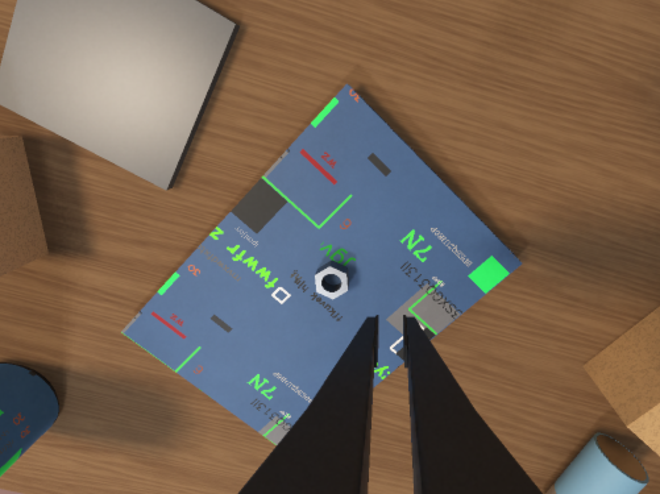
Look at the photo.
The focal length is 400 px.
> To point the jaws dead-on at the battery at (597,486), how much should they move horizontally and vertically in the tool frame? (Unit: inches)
4.7 in to the right and 5.7 in down
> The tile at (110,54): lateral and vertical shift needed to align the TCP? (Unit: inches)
5.1 in to the left and 3.4 in up
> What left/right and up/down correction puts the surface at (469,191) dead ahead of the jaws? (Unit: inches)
1.6 in to the right and 0.8 in up
